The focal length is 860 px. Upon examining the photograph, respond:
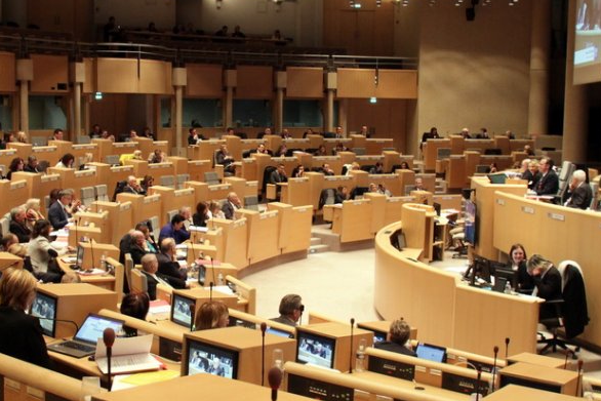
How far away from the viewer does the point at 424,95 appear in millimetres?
29042

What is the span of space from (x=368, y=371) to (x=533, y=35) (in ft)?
77.1

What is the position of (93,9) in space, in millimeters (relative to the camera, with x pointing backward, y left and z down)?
(-27892, 6795, -6283)

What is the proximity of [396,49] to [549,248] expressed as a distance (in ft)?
70.2

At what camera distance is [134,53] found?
968 inches

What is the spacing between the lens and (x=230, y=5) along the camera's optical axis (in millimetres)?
30831

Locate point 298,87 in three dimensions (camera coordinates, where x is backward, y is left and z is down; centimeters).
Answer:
(-2800, 6, -366)

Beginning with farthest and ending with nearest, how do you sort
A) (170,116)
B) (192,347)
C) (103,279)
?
(170,116), (103,279), (192,347)

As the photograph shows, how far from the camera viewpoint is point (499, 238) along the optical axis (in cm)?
1246

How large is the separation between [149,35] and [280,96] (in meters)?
4.61

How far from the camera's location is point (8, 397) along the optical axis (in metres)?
3.50

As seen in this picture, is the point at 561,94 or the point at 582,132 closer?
the point at 582,132

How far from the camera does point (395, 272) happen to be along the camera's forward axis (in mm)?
11162

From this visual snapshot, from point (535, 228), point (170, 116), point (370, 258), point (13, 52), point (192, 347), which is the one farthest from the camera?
point (170, 116)

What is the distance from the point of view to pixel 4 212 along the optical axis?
1264cm

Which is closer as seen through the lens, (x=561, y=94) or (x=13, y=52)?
(x=13, y=52)

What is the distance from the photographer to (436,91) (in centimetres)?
2895

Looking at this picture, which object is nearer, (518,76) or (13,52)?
(13,52)

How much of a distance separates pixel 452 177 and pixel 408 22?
895 centimetres

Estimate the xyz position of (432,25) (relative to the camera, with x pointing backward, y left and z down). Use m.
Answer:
(-28.60, -4.28, -5.74)

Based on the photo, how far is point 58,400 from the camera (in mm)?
3304

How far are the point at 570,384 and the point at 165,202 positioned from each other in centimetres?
1088

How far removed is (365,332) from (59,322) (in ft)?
6.67
